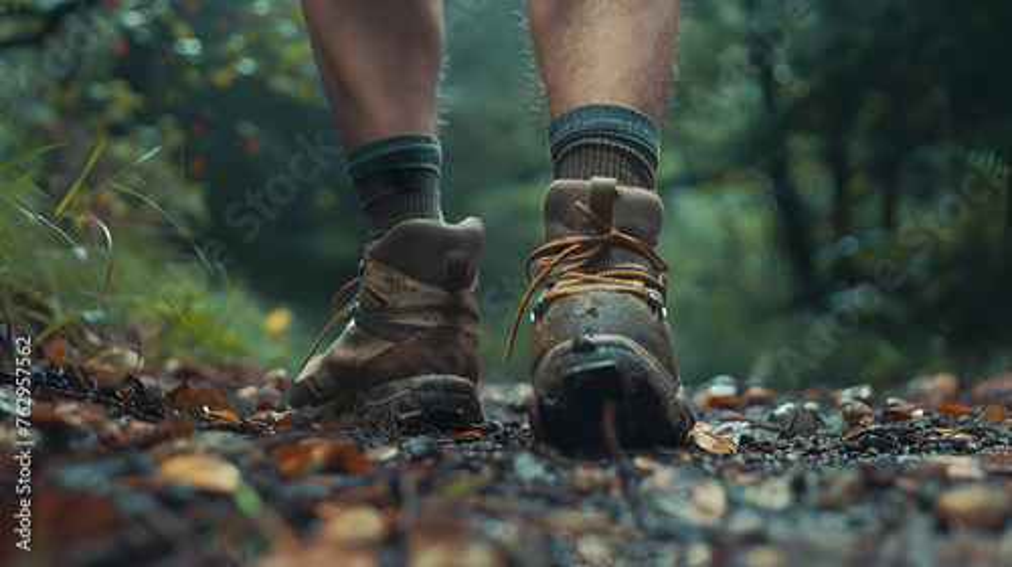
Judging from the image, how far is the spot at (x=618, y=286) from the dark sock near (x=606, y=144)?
12.6 centimetres
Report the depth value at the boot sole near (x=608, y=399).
73.9 centimetres
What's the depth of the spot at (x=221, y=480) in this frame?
55.9 centimetres
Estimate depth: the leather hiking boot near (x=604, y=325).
78.7 centimetres
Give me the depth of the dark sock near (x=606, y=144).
88.3 centimetres
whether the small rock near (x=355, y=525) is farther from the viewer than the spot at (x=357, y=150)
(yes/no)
No
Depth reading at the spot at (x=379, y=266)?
99.7 centimetres
